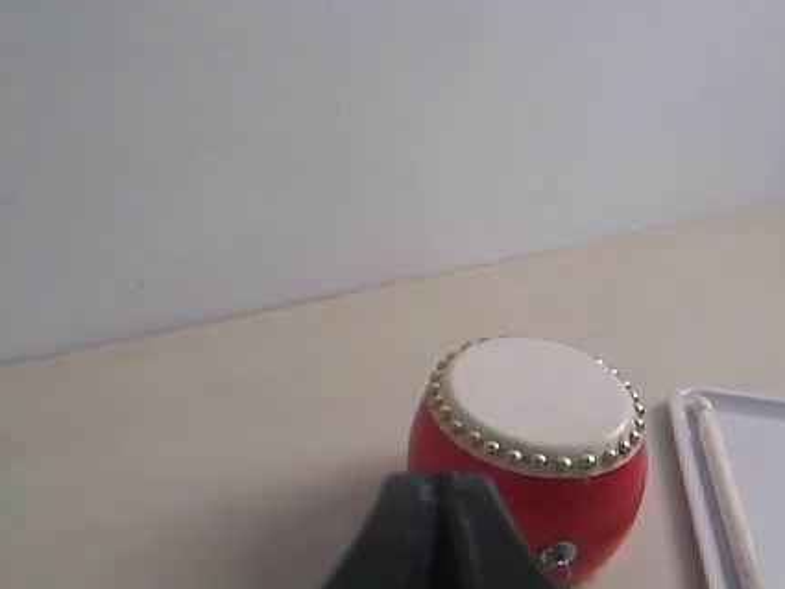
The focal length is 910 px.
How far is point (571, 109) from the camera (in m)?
0.796
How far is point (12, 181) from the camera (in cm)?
57.0
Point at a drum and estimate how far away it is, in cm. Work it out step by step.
Location: (532, 412)
Edges: (440, 363), (636, 514)
Span in the image = √((636 − 440)² + (514 − 363)²) = 247 px
Real span ≈ 13.4 cm
Depth = focal length × real span / span in the image = 910 × 13.4 / 247 = 49.4 cm
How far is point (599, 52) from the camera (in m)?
0.774
